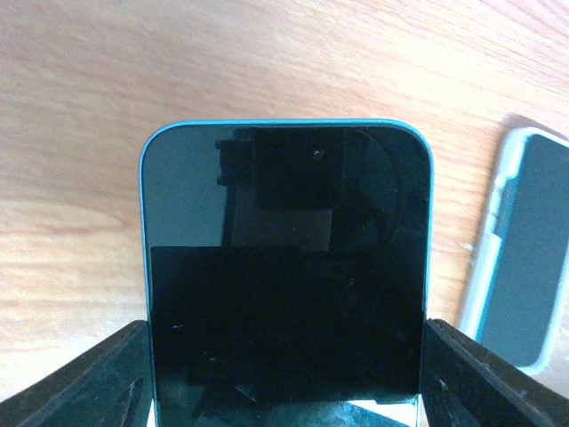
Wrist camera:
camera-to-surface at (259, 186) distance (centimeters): 8.5
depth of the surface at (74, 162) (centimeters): 13.5
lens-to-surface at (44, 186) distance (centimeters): 13.3
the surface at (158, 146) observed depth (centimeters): 8.3
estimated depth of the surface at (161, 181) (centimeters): 8.4
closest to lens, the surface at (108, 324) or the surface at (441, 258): surface at (108, 324)
